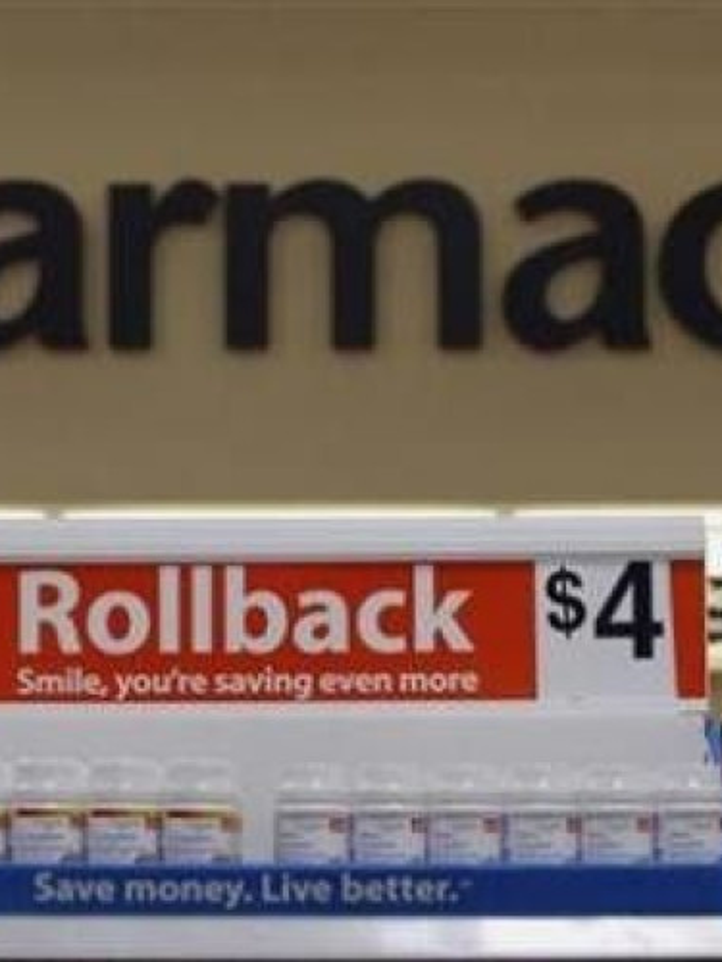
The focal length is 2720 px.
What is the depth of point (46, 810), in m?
3.59
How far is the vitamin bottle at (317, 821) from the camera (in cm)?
356.2
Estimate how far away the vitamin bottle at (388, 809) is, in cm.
355.5
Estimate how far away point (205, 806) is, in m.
3.58
